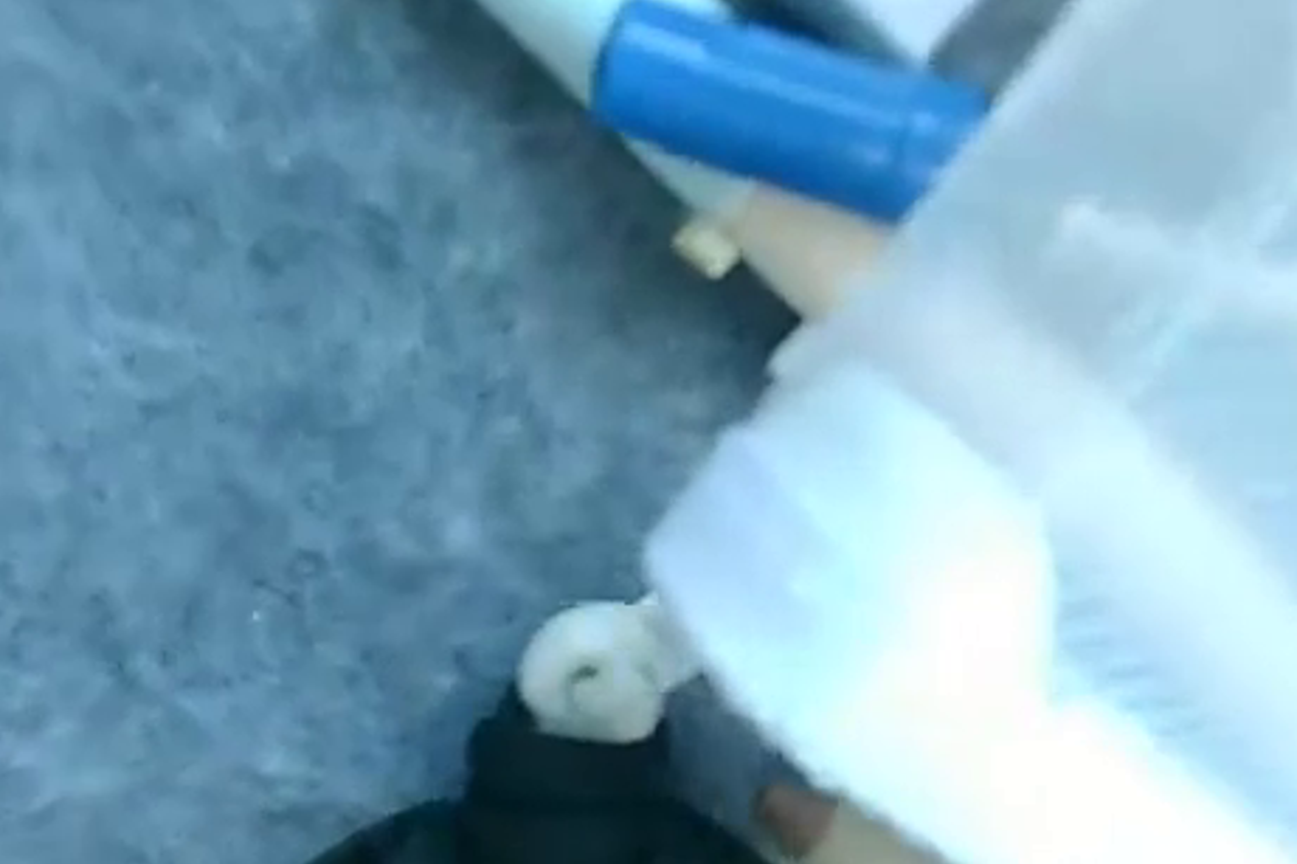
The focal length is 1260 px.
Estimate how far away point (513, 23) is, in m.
0.094
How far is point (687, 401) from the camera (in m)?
0.106
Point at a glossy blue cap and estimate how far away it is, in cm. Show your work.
Location: (856, 133)
Edge pixels: (600, 50), (949, 160)
Span in the image = sqrt((949 - 600)^2 + (160 - 50)^2) = 366 px
Actual span ≈ 2.4 cm
Depth = focal length * actual span / span in the image = 1260 * 2.4 / 366 = 8.3 cm
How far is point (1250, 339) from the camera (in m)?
0.101
